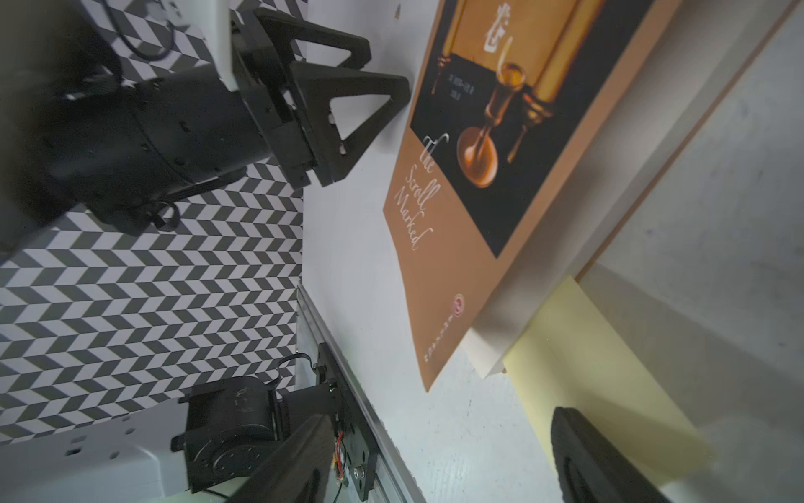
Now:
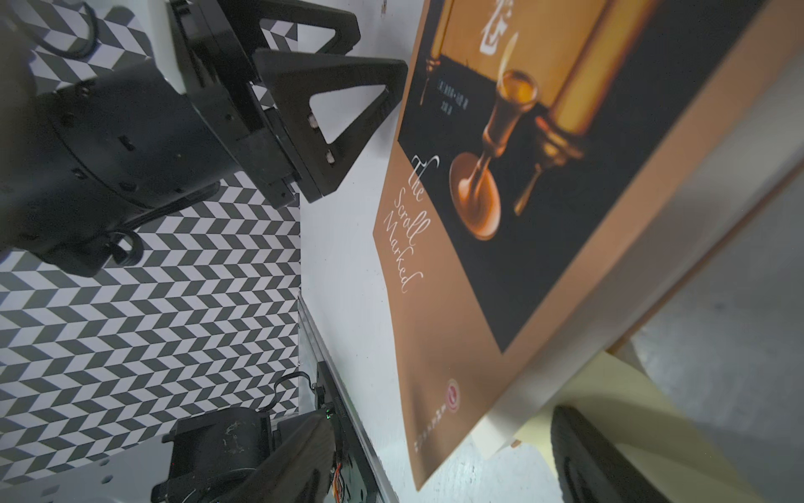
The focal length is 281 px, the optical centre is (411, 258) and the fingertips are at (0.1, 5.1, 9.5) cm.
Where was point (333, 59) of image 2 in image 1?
[350, 72]
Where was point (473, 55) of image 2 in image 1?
[478, 53]
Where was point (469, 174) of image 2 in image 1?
[473, 142]
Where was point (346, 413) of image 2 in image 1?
[347, 386]
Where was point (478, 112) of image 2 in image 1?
[481, 95]
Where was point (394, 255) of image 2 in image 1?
[404, 223]
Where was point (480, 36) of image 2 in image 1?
[484, 38]
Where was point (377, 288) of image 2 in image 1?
[385, 258]
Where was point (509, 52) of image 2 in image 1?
[506, 50]
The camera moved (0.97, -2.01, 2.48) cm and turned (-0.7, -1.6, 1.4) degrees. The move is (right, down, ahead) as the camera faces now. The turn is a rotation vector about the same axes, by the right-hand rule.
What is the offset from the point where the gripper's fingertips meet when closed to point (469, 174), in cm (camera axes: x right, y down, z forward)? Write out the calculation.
Same point in image 1: (473, 142)
Lens distortion: small, but non-square pixels can throw off triangulation
Depth ~ 9.5 cm
Right of the camera ~ 2.0 cm
Down from the camera ~ -2.7 cm
Offset = (right, down, depth) - fingertips = (2.0, -2.7, 9.5) - (0.1, 5.1, 9.5) = (1.9, -7.8, 0.0) cm
Is that point where the fingertips would close? no
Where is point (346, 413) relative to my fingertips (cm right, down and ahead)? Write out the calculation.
Same point in image 1: (347, 386)
Lens distortion: small
With the camera's turn undone = (347, 386) rotated by (0.7, 1.6, -1.4) degrees = (359, 383)
Disparity in y = 383 - 413 = -30 px
Pixels from centre = 383 - 258 = 125 px
Depth = (focal length * move down - pixels from centre * move ahead) / disparity = (281 * (-2.01) - 125 * 2.48) / (-30) = (-564.81 - 310) / (-30) = -874.81 / (-30) = 29.2 cm
Right of the camera ~ -6.8 cm
Down from the camera ~ 15.0 cm
Offset = (right, down, depth) - fingertips = (-6.8, 15.0, 29.2) - (0.1, 5.1, 9.5) = (-6.9, 9.9, 19.7) cm
Is that point where the fingertips would close? no
